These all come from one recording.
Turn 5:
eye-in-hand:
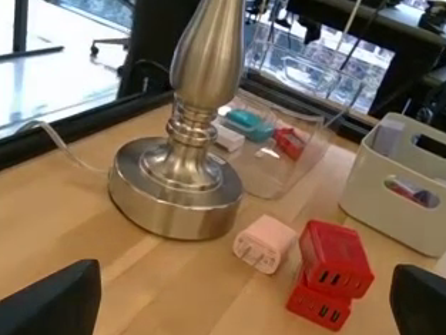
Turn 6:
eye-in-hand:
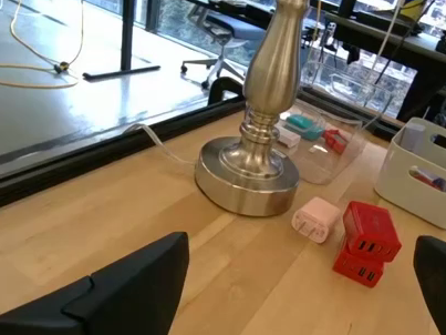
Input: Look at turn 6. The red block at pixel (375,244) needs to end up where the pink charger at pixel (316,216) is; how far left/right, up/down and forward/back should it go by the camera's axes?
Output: 50 mm to the left; 22 mm up; 52 mm forward
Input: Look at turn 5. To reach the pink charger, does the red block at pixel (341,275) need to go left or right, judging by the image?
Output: left
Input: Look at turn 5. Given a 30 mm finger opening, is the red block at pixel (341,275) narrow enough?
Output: no
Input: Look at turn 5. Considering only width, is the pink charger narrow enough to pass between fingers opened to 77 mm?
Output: yes
